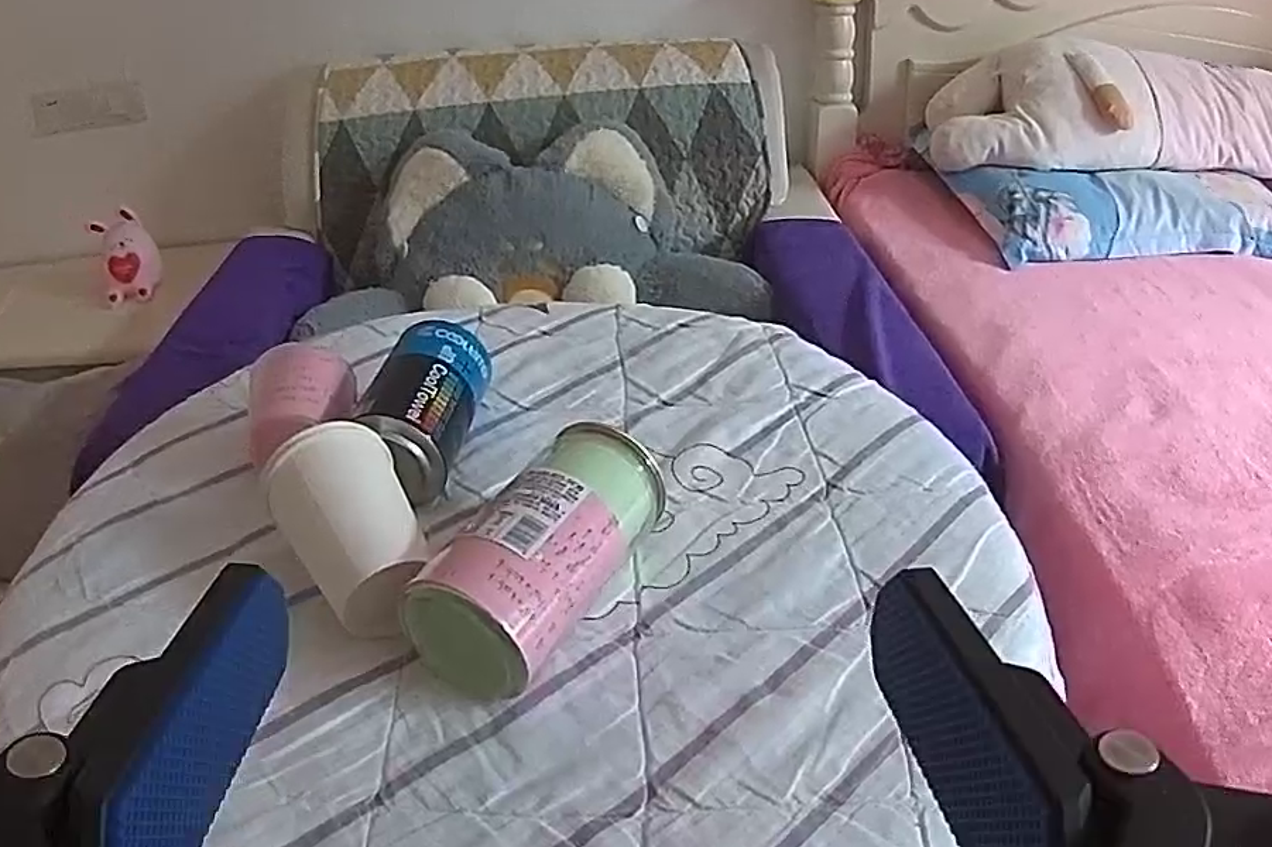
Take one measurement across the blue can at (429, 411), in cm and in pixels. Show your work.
True size ≈ 6.1 cm
Edges: (371, 386), (469, 428)
Size in the image = √((469 − 371)² + (428 − 386)²) = 107 px
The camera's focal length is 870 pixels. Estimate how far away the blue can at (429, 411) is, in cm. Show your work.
Depth = focal length × true size / size in the image = 870 × 6.1 / 107 = 49.6 cm
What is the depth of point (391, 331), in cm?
66.8
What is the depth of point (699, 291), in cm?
109.8
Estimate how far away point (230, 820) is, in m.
0.300
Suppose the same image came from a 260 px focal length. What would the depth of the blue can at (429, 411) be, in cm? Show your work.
Depth = focal length × true size / size in the image = 260 × 6.1 / 107 = 14.8 cm
